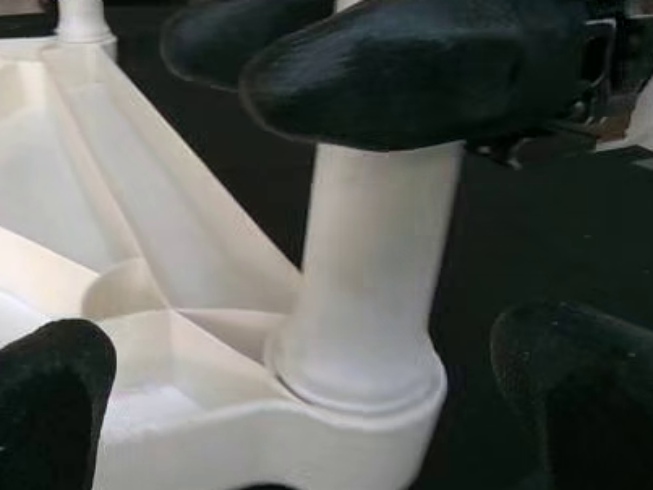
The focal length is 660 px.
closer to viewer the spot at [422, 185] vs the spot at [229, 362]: spot at [422, 185]
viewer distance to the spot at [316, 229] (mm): 209
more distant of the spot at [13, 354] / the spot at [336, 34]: spot at [336, 34]
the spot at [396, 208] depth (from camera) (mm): 196
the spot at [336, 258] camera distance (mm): 207
